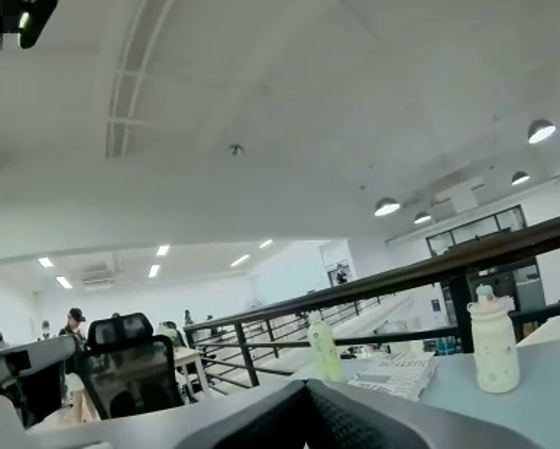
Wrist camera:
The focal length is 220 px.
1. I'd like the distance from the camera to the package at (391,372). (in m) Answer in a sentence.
The distance from the camera to the package at (391,372) is 0.38 meters.
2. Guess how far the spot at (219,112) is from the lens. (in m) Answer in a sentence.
The camera sees the spot at (219,112) at a depth of 2.86 meters.
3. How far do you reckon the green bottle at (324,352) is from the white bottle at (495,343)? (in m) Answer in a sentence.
The actual distance between the green bottle at (324,352) and the white bottle at (495,343) is close to 0.36 meters.
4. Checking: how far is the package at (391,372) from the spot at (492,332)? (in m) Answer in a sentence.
From the package at (391,372) to the spot at (492,332) it is 0.25 meters.
